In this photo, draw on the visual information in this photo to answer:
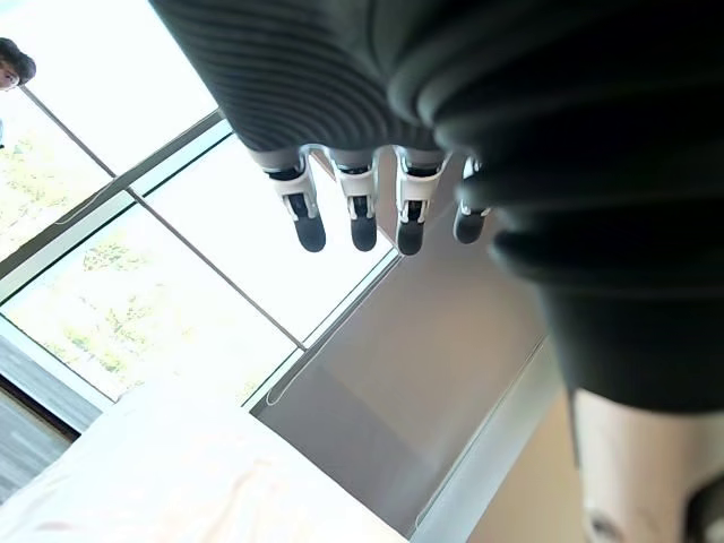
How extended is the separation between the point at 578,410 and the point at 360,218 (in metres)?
0.12

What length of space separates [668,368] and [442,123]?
0.194ft

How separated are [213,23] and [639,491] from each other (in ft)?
0.43

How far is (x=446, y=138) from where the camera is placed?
6.5cm

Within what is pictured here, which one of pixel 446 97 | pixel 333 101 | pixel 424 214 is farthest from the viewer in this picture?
pixel 424 214

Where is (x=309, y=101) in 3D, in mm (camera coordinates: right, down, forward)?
(-15, -43, 81)

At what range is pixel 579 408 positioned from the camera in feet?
0.24

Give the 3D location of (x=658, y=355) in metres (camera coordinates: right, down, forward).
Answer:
(0.050, 0.013, 0.060)

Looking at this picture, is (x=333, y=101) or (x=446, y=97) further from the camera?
(x=333, y=101)

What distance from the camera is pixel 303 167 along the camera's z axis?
123 mm

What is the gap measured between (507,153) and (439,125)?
1.4cm

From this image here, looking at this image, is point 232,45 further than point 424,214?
No

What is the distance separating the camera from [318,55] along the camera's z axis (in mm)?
71

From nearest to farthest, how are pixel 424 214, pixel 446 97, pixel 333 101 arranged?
pixel 446 97, pixel 333 101, pixel 424 214

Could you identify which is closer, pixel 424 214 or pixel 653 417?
pixel 653 417

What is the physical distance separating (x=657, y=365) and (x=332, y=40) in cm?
8.6

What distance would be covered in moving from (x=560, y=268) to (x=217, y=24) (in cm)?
8.1

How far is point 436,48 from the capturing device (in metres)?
0.05

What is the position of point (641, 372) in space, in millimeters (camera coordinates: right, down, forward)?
(49, 16, 62)

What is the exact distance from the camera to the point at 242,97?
8.2cm

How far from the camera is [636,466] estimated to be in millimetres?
69

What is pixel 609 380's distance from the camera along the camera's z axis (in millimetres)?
66

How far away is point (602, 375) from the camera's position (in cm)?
6.7
